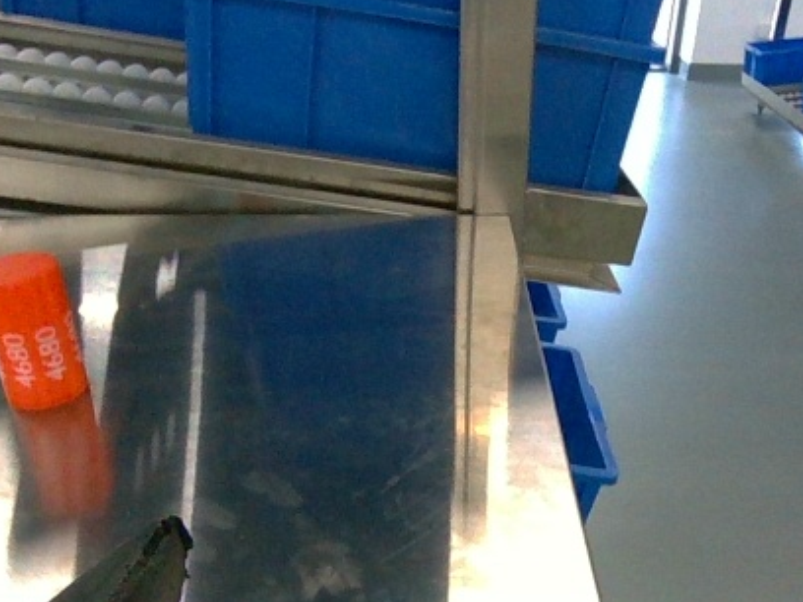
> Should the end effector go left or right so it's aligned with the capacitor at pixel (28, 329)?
left
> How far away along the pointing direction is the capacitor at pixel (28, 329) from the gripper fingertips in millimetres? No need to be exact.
306
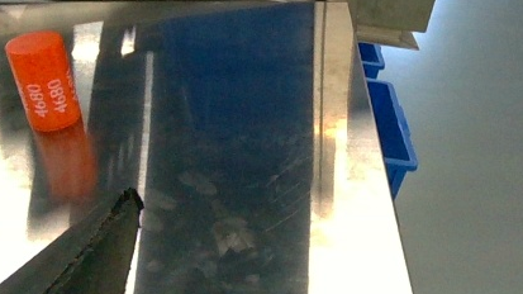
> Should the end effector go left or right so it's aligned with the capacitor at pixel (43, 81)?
left
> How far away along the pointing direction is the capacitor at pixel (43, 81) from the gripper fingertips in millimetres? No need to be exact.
306
